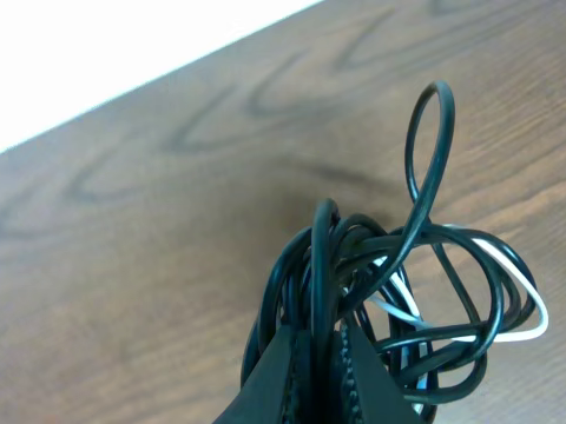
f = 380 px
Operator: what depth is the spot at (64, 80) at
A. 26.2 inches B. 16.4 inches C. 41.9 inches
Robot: B.
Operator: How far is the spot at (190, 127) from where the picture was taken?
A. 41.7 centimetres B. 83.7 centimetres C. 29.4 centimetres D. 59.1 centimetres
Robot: A.
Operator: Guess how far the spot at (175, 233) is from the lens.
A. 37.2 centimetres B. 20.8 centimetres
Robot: A.
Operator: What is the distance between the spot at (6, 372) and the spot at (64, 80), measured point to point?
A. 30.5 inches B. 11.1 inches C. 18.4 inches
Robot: B.
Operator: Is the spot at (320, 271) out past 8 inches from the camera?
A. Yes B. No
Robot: B.
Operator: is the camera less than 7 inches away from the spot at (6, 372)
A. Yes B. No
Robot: B.
